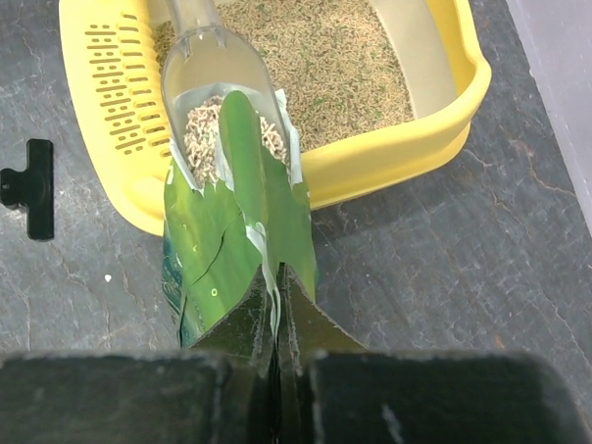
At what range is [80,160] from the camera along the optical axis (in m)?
0.42

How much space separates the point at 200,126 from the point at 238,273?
0.08 meters

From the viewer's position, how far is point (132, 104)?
1.161ft

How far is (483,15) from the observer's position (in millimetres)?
550

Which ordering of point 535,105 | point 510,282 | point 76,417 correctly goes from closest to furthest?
1. point 76,417
2. point 510,282
3. point 535,105

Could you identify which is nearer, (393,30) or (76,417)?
(76,417)

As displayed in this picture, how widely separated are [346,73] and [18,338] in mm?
435

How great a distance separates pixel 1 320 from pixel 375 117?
0.44 metres

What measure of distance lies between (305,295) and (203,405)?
81mm

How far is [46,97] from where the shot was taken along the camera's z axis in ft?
1.41

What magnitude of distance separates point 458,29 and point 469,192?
0.639 ft

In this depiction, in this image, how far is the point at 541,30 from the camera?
53.5 centimetres

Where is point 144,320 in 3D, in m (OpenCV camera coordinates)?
(-0.149, 0.097, 0.410)

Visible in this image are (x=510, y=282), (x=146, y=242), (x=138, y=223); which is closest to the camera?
(x=138, y=223)

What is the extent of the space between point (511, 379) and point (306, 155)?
0.31 meters

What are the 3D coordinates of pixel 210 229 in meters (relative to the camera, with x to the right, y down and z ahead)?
(-0.039, 0.004, 0.191)

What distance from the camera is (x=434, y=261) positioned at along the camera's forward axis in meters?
0.48

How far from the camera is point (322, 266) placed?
45.3 centimetres

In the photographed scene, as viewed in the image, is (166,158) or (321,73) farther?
(321,73)

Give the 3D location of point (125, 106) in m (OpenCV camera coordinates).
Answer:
(-0.144, -0.098, 0.353)

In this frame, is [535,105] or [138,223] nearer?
[138,223]

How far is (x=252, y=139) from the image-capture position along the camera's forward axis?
0.16 metres

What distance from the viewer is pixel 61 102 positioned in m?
0.43
